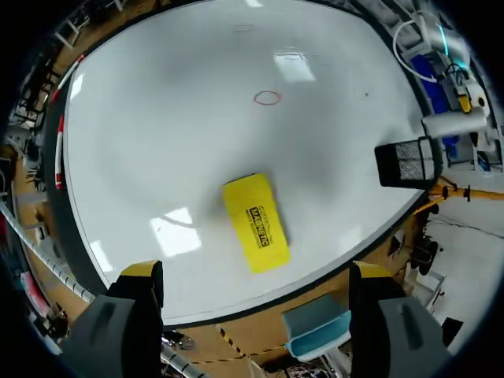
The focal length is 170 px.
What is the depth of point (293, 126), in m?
0.200
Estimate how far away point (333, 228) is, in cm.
21.9
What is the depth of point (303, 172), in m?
0.206
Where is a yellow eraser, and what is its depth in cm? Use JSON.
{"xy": [249, 201], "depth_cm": 16.9}
